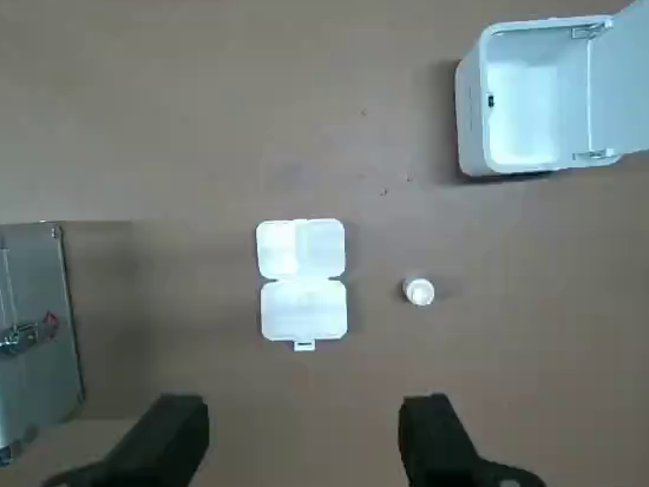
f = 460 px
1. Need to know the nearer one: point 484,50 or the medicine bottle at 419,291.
point 484,50
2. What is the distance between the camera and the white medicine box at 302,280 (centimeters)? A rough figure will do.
58 cm
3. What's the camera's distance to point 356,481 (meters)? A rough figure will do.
0.62 m
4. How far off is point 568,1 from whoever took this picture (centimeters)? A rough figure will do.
56 cm
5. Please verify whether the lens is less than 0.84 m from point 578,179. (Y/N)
Y
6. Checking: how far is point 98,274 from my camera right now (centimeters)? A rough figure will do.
60 cm
